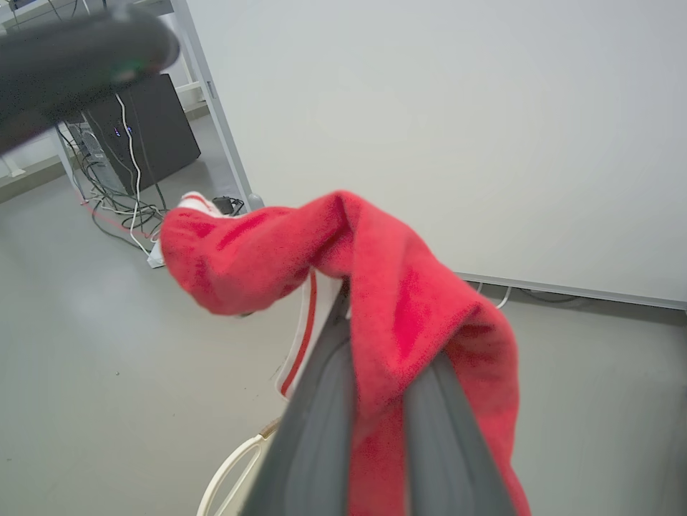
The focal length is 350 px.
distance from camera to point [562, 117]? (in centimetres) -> The camera is 49.7 centimetres from point [562, 117].
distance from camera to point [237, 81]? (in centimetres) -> The camera is 72.9 centimetres from point [237, 81].
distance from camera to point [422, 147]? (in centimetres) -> The camera is 62.9 centimetres from point [422, 147].
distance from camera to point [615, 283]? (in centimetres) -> The camera is 60.8 centimetres from point [615, 283].
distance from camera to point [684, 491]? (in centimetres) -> The camera is 41.5 centimetres from point [684, 491].
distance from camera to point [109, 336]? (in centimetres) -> The camera is 95.7 centimetres from point [109, 336].
